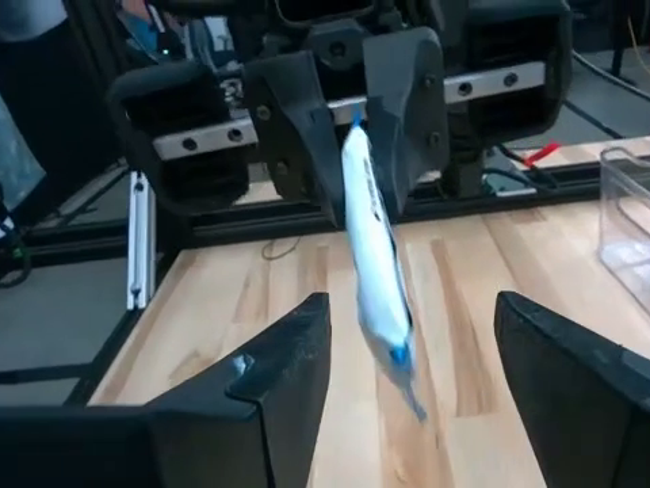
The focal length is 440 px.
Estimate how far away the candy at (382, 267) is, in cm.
10.5
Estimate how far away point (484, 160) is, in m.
0.57
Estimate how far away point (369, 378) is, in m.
0.34
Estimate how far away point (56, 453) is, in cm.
3.6
